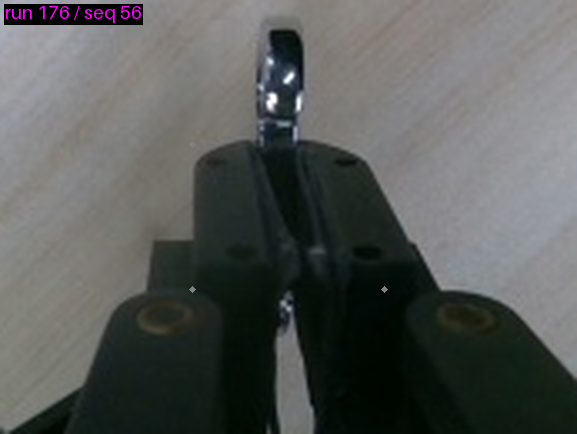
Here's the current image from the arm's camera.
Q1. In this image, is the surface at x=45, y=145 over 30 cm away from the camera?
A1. no

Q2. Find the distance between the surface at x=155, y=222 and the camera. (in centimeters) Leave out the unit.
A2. 13.8

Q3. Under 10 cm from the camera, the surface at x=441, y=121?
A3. no

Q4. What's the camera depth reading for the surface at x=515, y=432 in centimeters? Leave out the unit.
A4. 6.1

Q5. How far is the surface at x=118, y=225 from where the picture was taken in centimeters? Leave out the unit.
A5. 13.6

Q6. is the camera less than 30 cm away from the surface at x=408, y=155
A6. yes

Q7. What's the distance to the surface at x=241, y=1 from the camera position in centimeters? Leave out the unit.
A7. 13.2

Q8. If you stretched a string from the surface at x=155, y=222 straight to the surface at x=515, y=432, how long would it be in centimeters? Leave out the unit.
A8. 8.9

